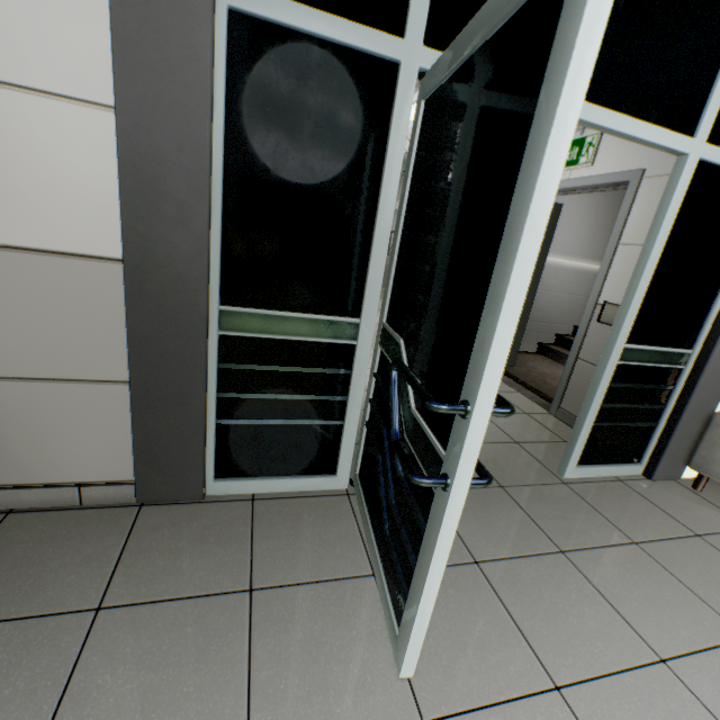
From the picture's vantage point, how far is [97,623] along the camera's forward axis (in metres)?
1.19

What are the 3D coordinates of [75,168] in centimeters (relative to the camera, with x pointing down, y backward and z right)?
(-66, -124, -98)

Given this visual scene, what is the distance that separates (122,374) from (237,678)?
1.18 metres

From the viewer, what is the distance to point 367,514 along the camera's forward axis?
1.73m

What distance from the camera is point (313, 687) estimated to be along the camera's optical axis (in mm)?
1113

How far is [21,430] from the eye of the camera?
4.86 feet

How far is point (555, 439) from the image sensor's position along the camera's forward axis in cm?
302

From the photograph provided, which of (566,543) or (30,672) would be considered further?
(566,543)

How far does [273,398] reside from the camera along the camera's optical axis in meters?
1.75

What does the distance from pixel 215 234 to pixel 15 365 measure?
3.03ft

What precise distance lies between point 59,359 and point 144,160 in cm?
84

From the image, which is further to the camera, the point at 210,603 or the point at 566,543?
the point at 566,543

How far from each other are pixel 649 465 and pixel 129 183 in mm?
3509

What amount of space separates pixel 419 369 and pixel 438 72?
1.07 metres

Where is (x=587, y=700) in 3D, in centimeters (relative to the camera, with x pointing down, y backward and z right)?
(113, -120, 76)

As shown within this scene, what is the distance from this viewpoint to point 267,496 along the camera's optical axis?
1.87m

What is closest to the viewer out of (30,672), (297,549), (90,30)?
(30,672)

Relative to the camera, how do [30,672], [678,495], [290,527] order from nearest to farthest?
[30,672] → [290,527] → [678,495]

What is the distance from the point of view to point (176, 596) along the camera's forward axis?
1.31 metres

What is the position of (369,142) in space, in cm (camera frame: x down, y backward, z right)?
(-89, -147, 4)

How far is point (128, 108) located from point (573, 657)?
2483mm

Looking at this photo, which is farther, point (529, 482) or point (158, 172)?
point (529, 482)

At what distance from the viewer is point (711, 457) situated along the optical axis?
2.46 meters
